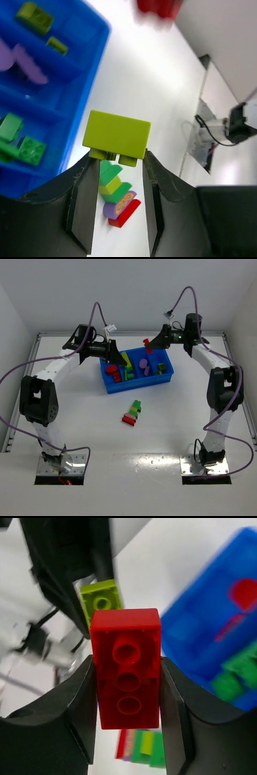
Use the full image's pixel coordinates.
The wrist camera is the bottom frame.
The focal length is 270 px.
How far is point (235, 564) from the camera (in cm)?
37.6
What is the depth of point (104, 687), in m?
0.131
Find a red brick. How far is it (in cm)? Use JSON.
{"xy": [128, 668], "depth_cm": 12.6}
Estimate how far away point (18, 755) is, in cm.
4.8
